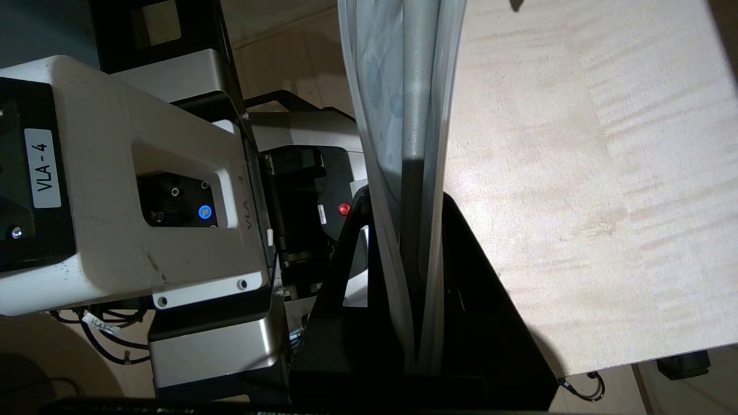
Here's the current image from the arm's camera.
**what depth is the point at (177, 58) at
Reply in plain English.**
The scene depth at the point at (177, 58) is 432 millimeters.

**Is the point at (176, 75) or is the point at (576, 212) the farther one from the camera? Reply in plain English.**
In terms of distance to the camera, between the point at (176, 75) and the point at (576, 212) the larger belongs to the point at (176, 75).

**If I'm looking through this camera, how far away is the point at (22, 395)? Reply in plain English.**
In this image, the depth of the point at (22, 395) is roughly 1223 millimeters.

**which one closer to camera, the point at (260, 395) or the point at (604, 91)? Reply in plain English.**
Of the two, the point at (260, 395) and the point at (604, 91), the one nearest the camera is the point at (604, 91).

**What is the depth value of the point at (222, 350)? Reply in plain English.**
The point at (222, 350) sits 406 millimeters from the camera.

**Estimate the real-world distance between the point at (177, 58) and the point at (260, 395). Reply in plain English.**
The straight-line distance between the point at (177, 58) and the point at (260, 395) is 396 millimeters.

